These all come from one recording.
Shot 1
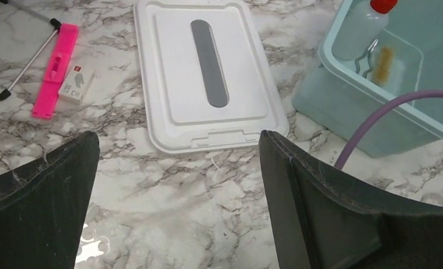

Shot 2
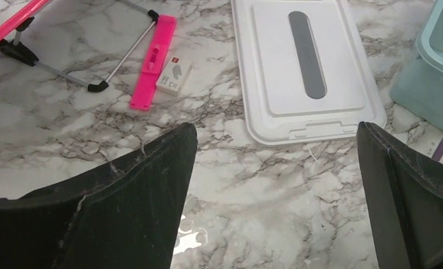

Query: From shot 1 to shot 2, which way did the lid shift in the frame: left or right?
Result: Right.
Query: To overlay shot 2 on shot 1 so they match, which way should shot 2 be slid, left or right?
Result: Left.
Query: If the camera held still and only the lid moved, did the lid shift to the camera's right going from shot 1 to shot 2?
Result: Yes.
